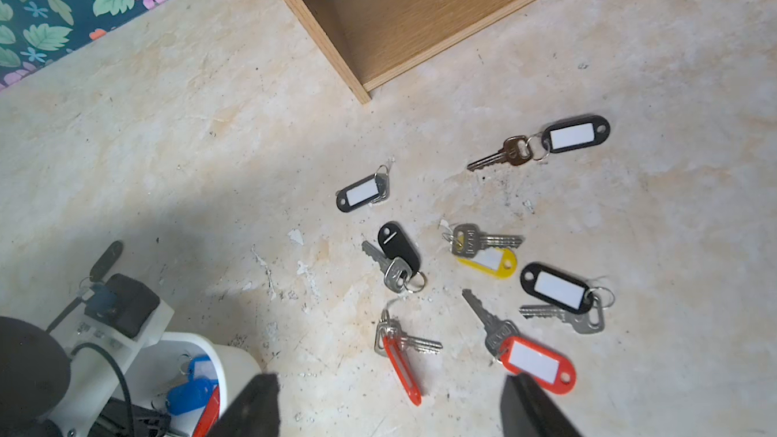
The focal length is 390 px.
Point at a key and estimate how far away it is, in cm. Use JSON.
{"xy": [517, 152], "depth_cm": 31.6}
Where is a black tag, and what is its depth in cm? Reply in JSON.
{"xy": [393, 241], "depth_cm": 32.6}
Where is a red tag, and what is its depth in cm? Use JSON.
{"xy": [524, 357], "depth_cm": 26.4}
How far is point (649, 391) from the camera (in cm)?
23.7
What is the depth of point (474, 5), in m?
0.367
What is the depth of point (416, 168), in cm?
34.4
